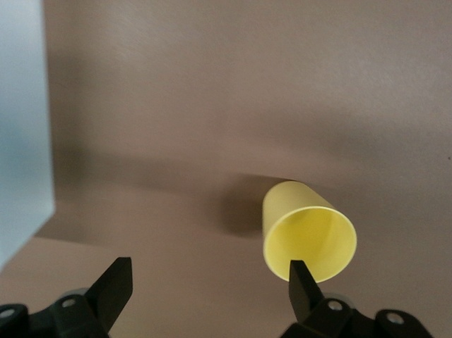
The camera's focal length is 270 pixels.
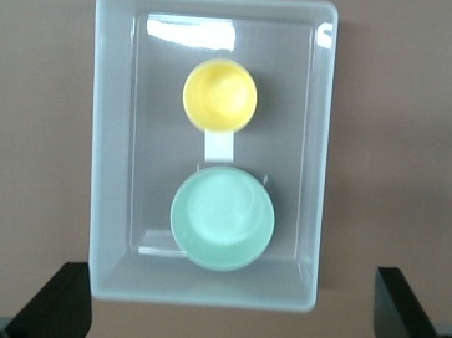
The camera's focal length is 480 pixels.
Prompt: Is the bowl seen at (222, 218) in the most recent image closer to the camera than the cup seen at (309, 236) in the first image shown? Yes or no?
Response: No

